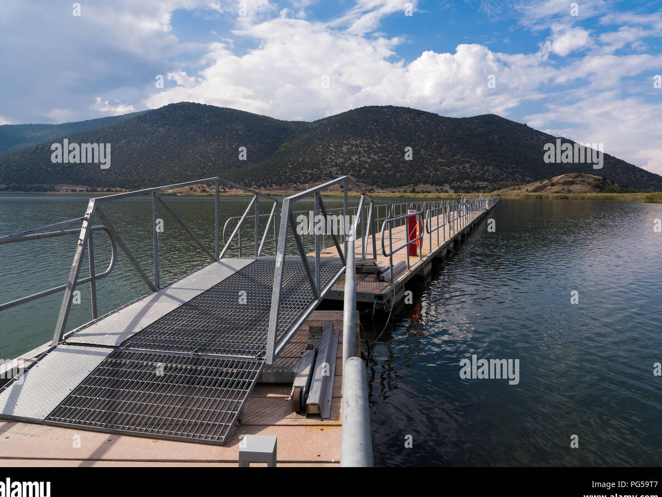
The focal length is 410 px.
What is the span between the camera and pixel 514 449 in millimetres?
4429

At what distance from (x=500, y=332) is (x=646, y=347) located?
2274mm

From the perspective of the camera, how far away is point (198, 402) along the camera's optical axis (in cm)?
340

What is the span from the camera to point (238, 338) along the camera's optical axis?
14.4 feet

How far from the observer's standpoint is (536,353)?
6906mm

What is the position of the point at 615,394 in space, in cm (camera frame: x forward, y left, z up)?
(555, -379, -195)

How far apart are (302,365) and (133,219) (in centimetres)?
3352

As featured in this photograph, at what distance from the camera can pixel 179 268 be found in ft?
47.7

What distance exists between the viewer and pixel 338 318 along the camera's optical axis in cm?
667

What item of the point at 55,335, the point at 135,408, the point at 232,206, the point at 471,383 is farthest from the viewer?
the point at 232,206

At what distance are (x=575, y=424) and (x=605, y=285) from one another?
7.69 metres

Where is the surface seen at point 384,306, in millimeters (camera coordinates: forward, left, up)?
(8450, -1094, -1182)

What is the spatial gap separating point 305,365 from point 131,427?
1645 mm

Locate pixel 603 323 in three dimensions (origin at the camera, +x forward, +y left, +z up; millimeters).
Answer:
(8201, -5364, -1479)

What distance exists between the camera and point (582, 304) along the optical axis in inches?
373

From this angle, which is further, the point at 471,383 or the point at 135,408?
the point at 471,383

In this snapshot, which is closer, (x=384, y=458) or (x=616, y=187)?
(x=384, y=458)

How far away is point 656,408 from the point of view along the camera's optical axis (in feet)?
17.1

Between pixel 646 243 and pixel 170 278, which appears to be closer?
pixel 170 278

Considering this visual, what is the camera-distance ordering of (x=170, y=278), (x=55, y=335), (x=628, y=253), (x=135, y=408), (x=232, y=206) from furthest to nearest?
(x=232, y=206) > (x=628, y=253) > (x=170, y=278) > (x=55, y=335) > (x=135, y=408)

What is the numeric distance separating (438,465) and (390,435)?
70cm

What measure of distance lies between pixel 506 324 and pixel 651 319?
294cm

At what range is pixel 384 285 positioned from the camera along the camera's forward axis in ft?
28.1
